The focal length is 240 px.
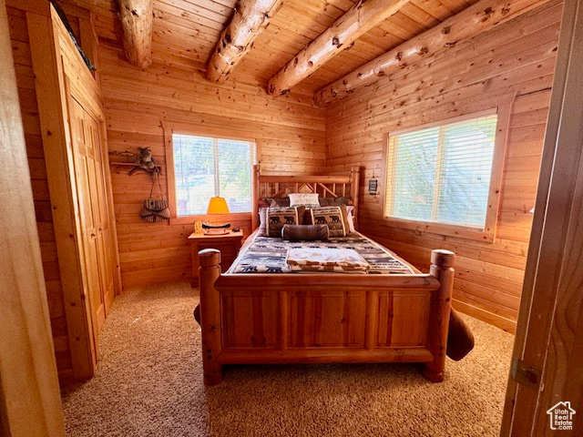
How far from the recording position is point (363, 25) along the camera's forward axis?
6.56 feet

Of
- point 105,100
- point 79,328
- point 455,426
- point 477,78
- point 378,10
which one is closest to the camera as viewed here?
point 455,426

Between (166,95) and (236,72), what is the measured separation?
97 cm

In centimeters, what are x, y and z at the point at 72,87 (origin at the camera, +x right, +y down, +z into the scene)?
(-152, -91, 166)

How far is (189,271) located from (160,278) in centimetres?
38

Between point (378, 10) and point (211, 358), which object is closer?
point (211, 358)

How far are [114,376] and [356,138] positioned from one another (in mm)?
3676

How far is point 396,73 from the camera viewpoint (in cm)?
293

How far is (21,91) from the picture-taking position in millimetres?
1269

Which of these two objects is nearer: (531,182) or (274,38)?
(531,182)

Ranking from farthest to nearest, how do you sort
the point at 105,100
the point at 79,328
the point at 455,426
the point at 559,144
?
1. the point at 105,100
2. the point at 79,328
3. the point at 455,426
4. the point at 559,144

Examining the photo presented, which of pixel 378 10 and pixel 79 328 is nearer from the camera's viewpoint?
pixel 79 328

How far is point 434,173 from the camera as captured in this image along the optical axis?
2.66 metres

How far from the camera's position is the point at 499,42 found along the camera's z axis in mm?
2057

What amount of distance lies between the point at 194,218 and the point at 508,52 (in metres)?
3.66

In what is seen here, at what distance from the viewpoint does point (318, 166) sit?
4.18 metres

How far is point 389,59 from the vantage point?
274cm

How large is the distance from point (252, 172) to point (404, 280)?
256 cm

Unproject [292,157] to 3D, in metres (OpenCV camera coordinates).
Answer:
(0.02, -1.00, 3.94)

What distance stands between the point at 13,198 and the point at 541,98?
290 centimetres

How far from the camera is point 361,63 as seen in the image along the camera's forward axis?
10.2ft

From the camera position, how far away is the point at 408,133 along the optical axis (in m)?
2.87

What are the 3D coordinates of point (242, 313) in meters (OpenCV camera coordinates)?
(-0.31, 0.60, 1.52)
